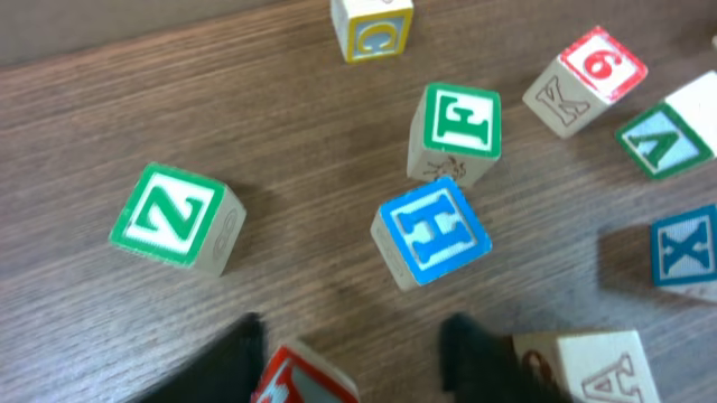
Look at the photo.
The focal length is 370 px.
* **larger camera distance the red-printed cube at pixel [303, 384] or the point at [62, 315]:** the point at [62, 315]
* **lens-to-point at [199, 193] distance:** 12.2cm
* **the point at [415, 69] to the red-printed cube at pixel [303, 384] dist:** 14.5cm
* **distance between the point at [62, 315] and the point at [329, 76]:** 14.7cm
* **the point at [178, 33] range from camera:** 17.7cm
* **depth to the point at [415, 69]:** 17.8cm
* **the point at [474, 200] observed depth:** 15.7cm
